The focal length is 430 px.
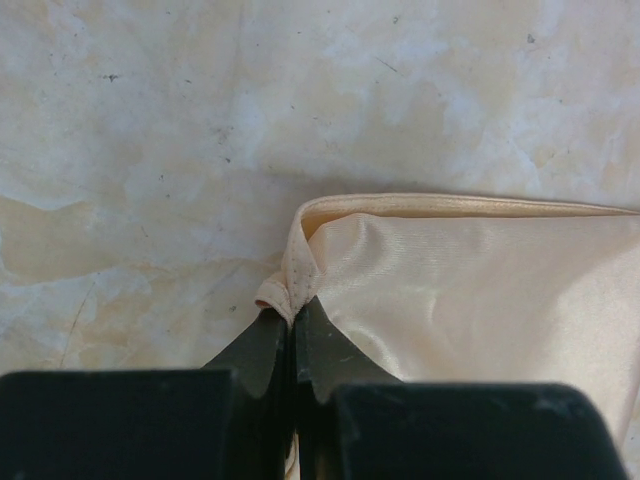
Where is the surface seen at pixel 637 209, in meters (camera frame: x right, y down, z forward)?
(0.167, -0.016, 0.237)

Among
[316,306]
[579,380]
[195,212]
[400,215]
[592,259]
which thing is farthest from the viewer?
[579,380]

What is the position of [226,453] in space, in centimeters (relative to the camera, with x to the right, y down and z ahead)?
(-0.7, 1.7, 3.4)

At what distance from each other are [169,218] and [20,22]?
0.07 metres

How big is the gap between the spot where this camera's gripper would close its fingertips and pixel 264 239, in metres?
0.03

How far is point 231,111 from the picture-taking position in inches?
5.78

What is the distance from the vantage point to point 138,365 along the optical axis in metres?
0.16

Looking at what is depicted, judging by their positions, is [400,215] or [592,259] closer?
[400,215]

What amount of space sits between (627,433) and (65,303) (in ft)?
1.12

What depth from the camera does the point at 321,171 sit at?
0.17 m

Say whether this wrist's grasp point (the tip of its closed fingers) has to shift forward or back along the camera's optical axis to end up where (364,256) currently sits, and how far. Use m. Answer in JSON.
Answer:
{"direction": "forward", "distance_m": 0.032}

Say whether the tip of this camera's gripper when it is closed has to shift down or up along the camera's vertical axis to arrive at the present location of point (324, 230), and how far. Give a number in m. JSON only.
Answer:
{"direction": "up", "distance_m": 0.023}

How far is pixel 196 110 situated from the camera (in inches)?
5.62

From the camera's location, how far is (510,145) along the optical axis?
195 millimetres

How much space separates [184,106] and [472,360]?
7.13 inches

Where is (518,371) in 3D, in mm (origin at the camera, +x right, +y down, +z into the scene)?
(106, 70, 237)

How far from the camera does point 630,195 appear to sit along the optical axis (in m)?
0.23

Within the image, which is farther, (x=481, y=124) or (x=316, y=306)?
(x=481, y=124)

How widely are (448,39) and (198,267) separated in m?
0.13

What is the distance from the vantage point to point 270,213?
0.16m

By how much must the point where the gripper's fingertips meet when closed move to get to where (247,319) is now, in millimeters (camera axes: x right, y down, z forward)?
(-20, 12, 22)

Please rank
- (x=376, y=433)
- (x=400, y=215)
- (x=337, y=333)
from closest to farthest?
(x=376, y=433)
(x=337, y=333)
(x=400, y=215)

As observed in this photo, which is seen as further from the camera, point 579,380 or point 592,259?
point 579,380

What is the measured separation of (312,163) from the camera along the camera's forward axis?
0.534ft

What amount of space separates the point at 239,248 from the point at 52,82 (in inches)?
3.16

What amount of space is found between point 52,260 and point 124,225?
0.03 metres

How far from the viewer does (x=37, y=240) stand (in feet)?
0.44
